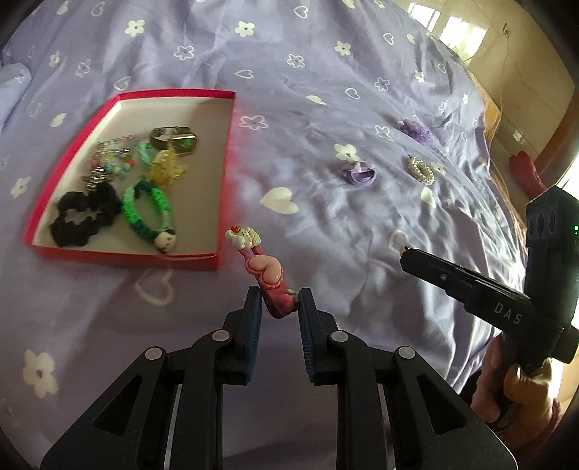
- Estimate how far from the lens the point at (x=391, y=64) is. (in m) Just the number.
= 0.402
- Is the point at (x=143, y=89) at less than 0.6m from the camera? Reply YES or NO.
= YES.
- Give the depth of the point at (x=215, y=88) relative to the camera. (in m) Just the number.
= 0.318
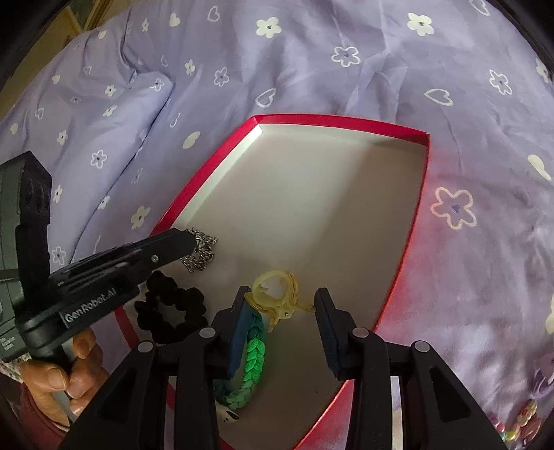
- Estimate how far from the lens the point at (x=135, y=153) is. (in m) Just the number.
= 0.425
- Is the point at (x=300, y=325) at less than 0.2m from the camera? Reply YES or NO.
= YES.
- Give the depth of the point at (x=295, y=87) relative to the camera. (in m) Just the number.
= 0.246
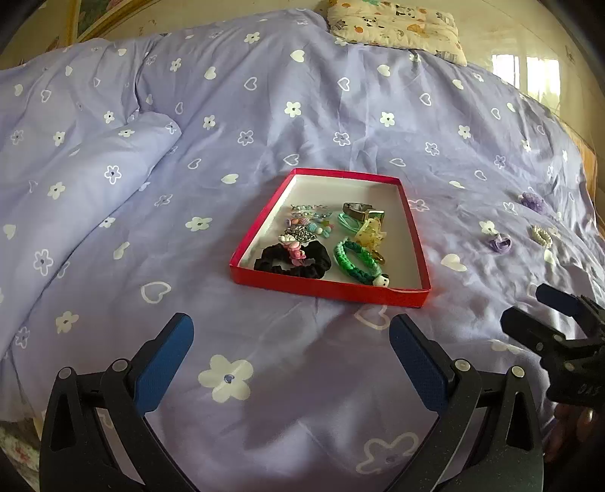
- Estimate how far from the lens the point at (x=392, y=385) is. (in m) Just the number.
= 0.134
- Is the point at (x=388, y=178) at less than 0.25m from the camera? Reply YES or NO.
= NO.
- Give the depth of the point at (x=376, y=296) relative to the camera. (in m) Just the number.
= 0.215
